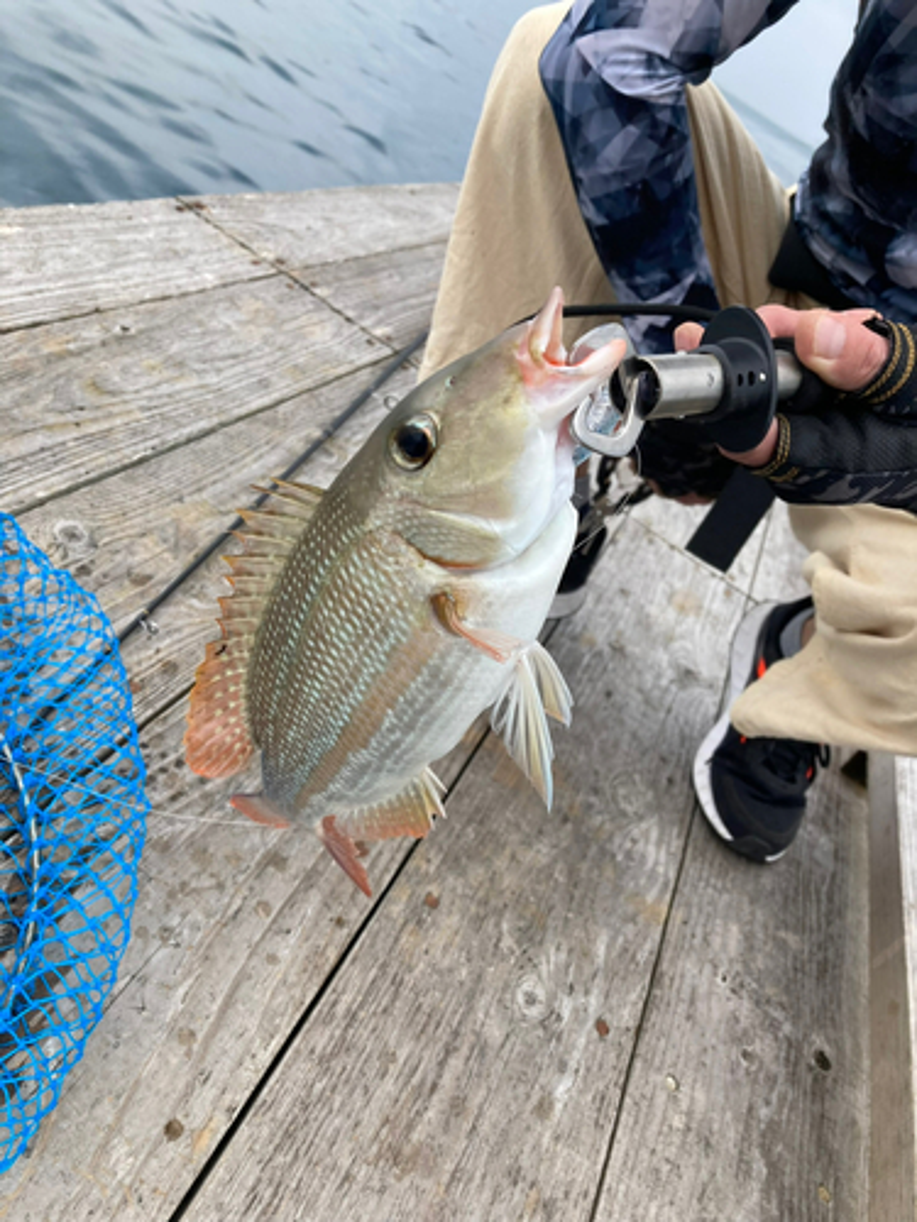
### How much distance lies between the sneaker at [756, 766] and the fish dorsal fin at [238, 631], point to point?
Roughly 415 millimetres.

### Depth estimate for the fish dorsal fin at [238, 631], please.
Roughly 527 millimetres.

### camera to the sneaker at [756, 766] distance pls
Roughly 733 millimetres.

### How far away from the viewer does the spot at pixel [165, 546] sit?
Roughly 713 millimetres.

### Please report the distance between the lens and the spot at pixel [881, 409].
Roughly 506 millimetres.

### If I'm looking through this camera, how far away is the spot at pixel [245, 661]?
Roughly 526 millimetres.

